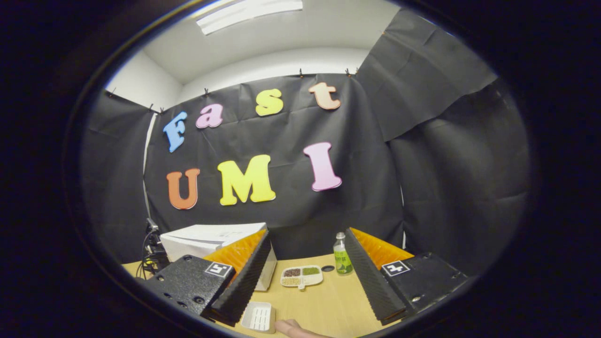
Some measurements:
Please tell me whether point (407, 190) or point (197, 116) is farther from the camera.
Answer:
point (197, 116)
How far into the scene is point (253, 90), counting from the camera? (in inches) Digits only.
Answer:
37.4
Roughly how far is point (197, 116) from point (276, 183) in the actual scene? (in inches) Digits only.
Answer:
33.6
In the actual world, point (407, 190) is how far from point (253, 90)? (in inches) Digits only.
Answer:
50.1
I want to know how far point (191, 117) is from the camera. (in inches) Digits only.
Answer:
33.1
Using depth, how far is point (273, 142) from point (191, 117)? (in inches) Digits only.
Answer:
28.7
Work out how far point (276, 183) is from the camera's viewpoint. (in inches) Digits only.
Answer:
32.4
